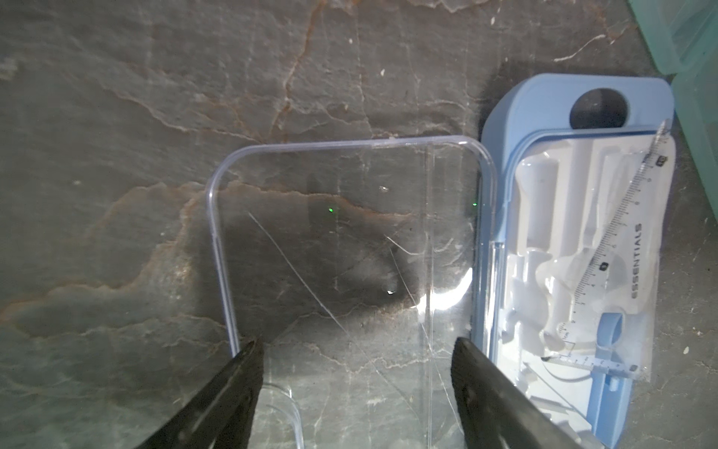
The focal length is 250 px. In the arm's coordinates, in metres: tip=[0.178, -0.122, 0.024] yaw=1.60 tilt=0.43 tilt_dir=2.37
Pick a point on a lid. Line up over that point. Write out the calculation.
Lid: at (352, 257)
Spot straight below the gripper: (347, 335)
Offset right in the image ≈ 0.003 m
Offset up in the image ≈ 0.033 m
Image right, in the arm's axes = (cos(yaw), sin(yaw)) = (cos(1.60), sin(1.60)) = (-0.029, 1.000)
Image up, in the arm's axes = (-sin(yaw), cos(yaw)) = (-1.000, -0.029)
Move = offset right × image right + offset up × image up = 0.003 × (-0.029, 1.000) + 0.033 × (-1.000, -0.029) = (-0.033, 0.002) m
Goal = tip + move = (0.178, -0.122) + (-0.033, 0.002) = (0.145, -0.120) m
Distance to move = √((-0.033)² + 0.002²) = 0.033 m
Lined up to begin with (within 0.02 m)? 0.033 ≥ 0.02, so no
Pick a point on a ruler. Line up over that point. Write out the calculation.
Ruler: at (592, 332)
Spot straight below the gripper: (347, 335)
Offset right in the image ≈ 0.120 m
Offset up in the image ≈ -0.010 m
Image right, in the arm's axes = (cos(yaw), sin(yaw)) = (cos(1.60), sin(1.60)) = (-0.029, 1.000)
Image up, in the arm's axes = (-sin(yaw), cos(yaw)) = (-1.000, -0.029)
Move = offset right × image right + offset up × image up = 0.120 × (-0.029, 1.000) + (-0.010) × (-1.000, -0.029) = (0.007, 0.120) m
Goal = tip + move = (0.178, -0.122) + (0.007, 0.120) = (0.185, -0.002) m
Distance to move = √(0.007² + 0.120²) = 0.120 m
Lined up to begin with (within 0.02 m)? 0.120 ≥ 0.02, so no
